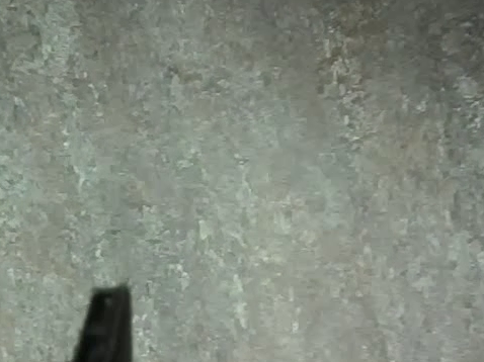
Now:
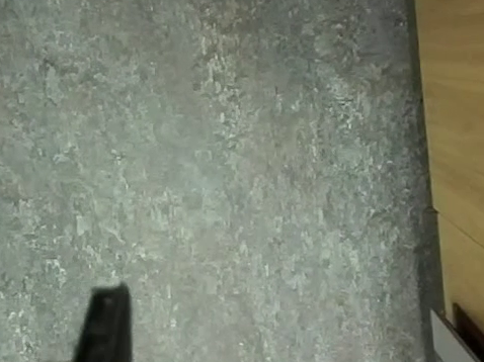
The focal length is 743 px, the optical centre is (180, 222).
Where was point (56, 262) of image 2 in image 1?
[179, 266]
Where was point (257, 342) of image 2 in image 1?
[381, 345]
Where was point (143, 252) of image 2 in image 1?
[265, 255]
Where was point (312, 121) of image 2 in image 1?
[439, 121]
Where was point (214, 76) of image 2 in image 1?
[338, 79]
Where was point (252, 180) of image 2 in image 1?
[377, 182]
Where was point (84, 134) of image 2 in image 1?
[207, 140]
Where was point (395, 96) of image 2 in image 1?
out of view
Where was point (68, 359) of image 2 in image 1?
out of view
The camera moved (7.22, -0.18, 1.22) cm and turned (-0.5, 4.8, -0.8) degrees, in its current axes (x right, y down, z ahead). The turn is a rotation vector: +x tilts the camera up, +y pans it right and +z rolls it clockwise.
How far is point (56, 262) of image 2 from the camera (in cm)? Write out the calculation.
Match in image 1: (179, 266)
Lens distortion: small
Corrected for the turn = (179, 266) rotated by (0.5, -4.8, 0.8) degrees = (116, 259)
Shift in x = 116 - 56 = 60 px
Pixels from centre = 116 - 180 = -64 px
Depth = (focal length * move right - pixels from centre * move ahead) / shift = (743 * 7.22 - (-64) * 1.22) / 60 = (5364.46 - (-78.08)) / 60 = 5442.54 / 60 = 90.7 cm
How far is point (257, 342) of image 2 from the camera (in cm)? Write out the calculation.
Match in image 1: (381, 345)
Lens distortion: small
Corrected for the turn = (381, 345) rotated by (0.5, -4.8, 0.8) degrees = (314, 338)
Shift in x = 314 - 257 = 57 px
Pixels from centre = 314 - 180 = 134 px
Depth = (focal length * move right - pixels from centre * move ahead) / shift = (743 * 7.22 - 134 * 1.22) / 57 = (5364.46 - 163.48) / 57 = 5200.98 / 57 = 91.2 cm
